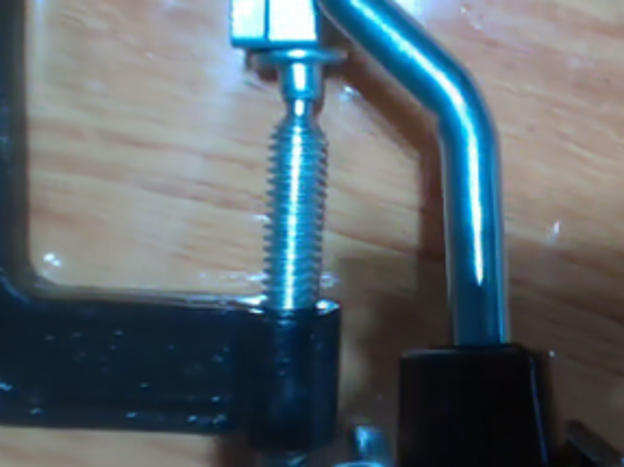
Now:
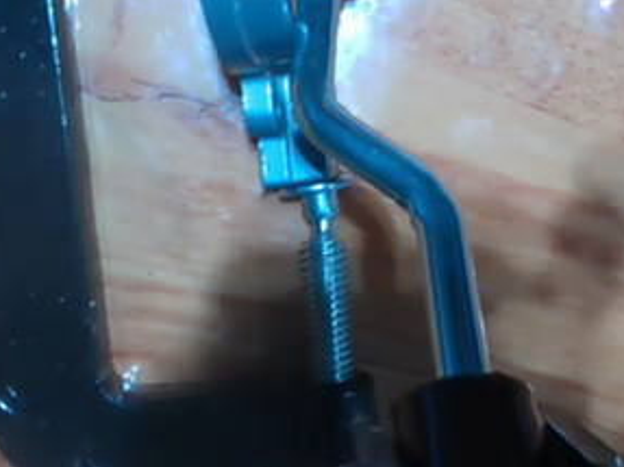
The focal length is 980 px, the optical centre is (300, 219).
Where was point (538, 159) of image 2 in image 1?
out of view
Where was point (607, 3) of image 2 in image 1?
out of view
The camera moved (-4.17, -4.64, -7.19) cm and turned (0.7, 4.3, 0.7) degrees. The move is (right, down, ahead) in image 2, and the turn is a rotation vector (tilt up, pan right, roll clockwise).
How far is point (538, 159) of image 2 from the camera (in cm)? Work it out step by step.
Match in image 1: out of view, so can't triangulate
Depth ~ 34.5 cm
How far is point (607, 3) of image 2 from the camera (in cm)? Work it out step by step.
Match in image 1: out of view, so can't triangulate
Depth ~ 33.9 cm
